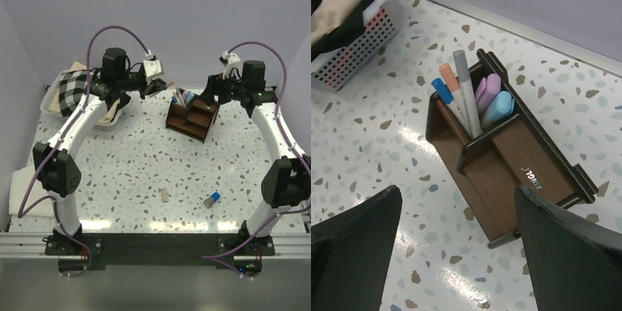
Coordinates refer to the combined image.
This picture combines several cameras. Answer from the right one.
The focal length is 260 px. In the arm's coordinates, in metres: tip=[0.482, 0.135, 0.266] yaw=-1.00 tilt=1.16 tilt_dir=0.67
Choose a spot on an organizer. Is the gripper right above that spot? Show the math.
Organizer: pixel (519, 171)
Spot straight below the gripper: (489, 210)
Gap right in the image ≈ 0.037 m
Gap up in the image ≈ 0.036 m
Image right, in the arm's axes = (cos(yaw), sin(yaw)) = (cos(-1.00), sin(-1.00)) = (0.540, -0.841)
Image up, in the arm's axes = (-sin(yaw), cos(yaw)) = (0.841, 0.540)
Move = gap right * image right + gap up * image up = 0.037 * (0.540, -0.841) + 0.036 * (0.841, 0.540) = (0.050, -0.012) m
Goal = tip + move = (0.482, 0.135) + (0.050, -0.012) = (0.532, 0.123) m
Distance to move = sqrt(0.050^2 + (-0.012)^2) = 0.051 m
Lined up (within 0.02 m)? 0.051 >= 0.02, so no
